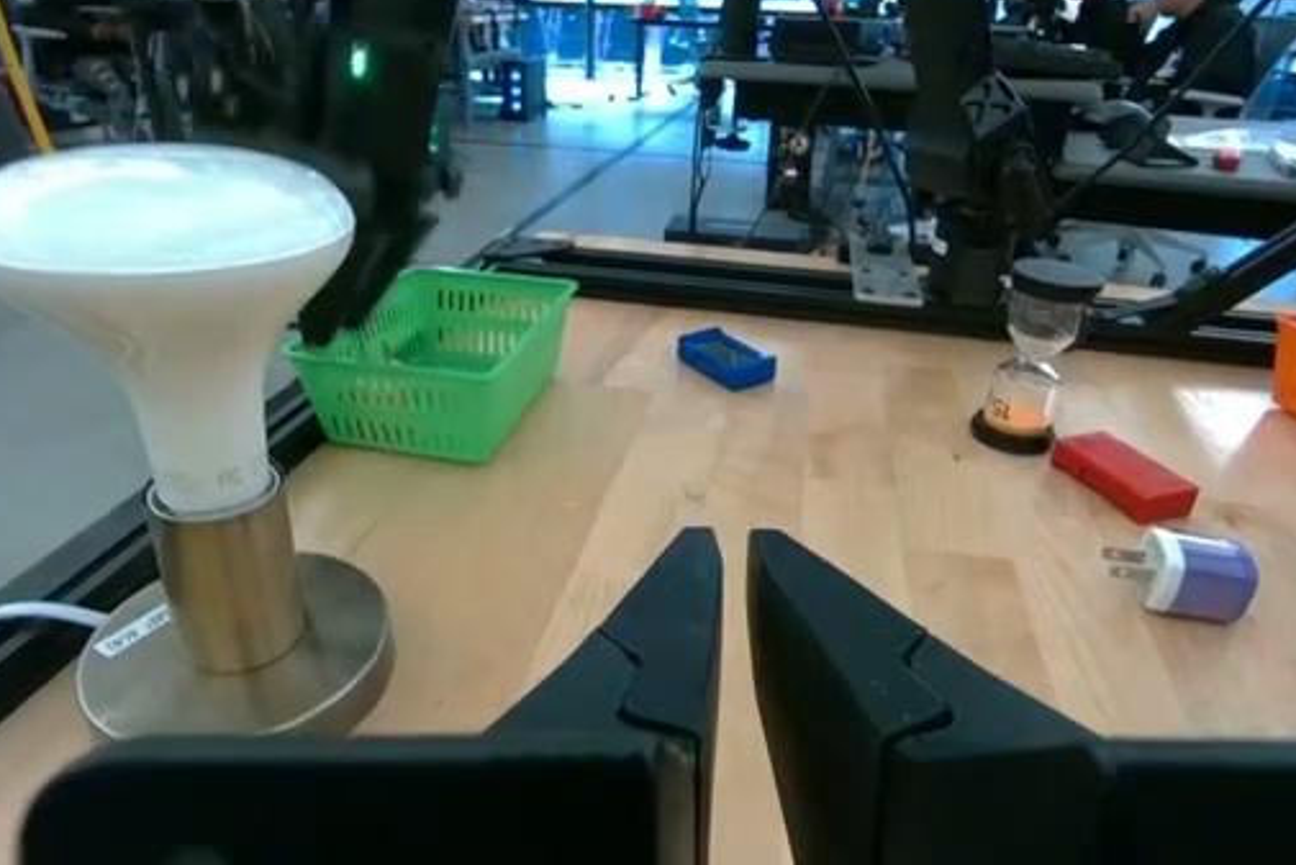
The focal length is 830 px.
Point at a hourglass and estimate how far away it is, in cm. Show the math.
Position in the image: (1050, 286)
Opposite edges: (1002, 450), (1062, 262)
Size in pixels = sqrt((1062 - 1002)^2 + (450 - 262)^2) = 197 px
Real size: about 10.5 cm
Distance from the camera = focal length * real size / size in pixels = 830 * 10.5 / 197 = 44.2 cm
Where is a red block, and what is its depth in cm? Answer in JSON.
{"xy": [1143, 488], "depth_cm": 39.8}
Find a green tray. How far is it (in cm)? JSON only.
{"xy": [424, 381], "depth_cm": 39.9}
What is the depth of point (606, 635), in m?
0.075
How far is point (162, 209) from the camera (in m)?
0.196
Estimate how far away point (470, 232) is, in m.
3.333
